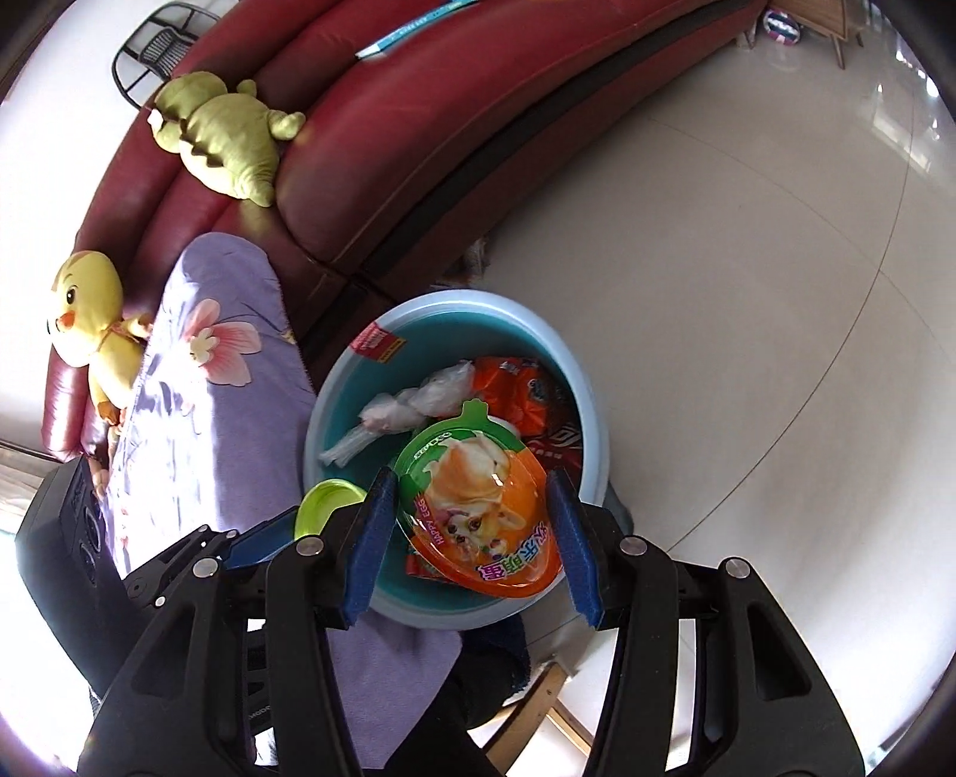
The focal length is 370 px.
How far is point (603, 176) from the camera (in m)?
0.699
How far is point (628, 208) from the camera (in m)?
0.655
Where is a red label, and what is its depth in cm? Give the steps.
Location: (378, 342)
Edge pixels: (359, 334), (394, 355)
Size in the image = sqrt((394 - 359)**2 + (355 - 334)**2) = 41 px
Physical size ~ 3.4 cm
Depth = focal length * physical size / size in the image = 370 * 3.4 / 41 = 30.7 cm
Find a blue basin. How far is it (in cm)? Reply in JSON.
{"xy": [582, 385], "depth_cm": 19.3}
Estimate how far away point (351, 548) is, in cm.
7.5
